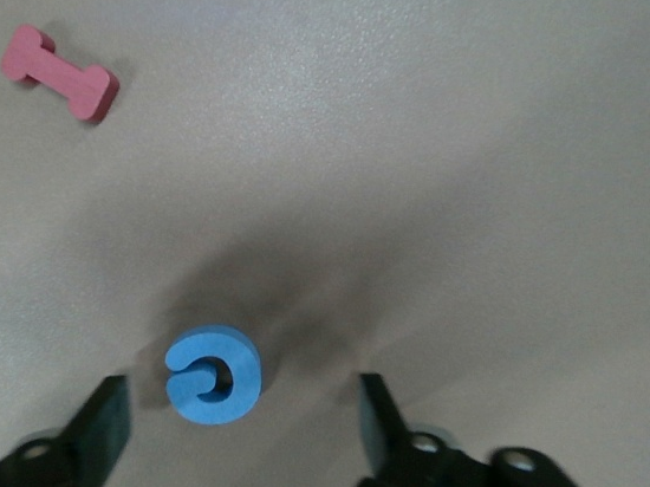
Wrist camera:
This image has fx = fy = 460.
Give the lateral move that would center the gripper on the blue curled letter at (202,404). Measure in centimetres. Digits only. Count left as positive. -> 1.2
